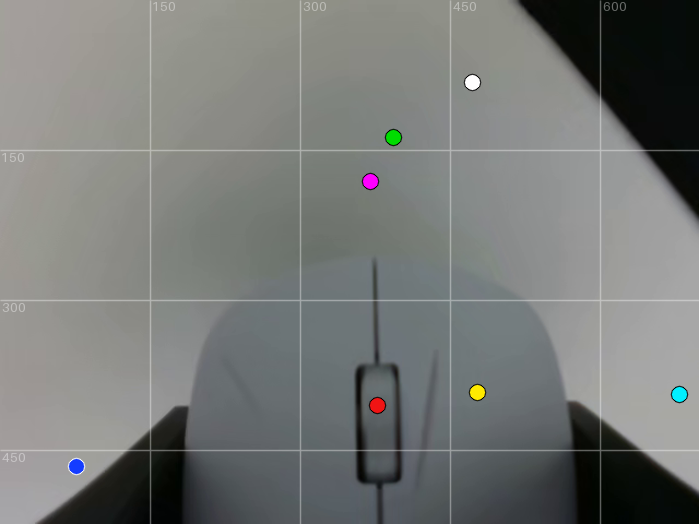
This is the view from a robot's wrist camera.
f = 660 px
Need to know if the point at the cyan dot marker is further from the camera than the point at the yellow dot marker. yes
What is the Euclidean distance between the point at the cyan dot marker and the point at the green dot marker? 3.5 inches
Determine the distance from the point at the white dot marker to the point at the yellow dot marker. 2.7 inches
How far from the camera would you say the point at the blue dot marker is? 6.3 inches
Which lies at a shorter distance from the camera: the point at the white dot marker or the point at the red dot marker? the point at the red dot marker
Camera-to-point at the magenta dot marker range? 5.6 inches
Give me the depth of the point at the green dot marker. 5.5 inches
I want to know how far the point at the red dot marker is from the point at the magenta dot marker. 2.4 inches
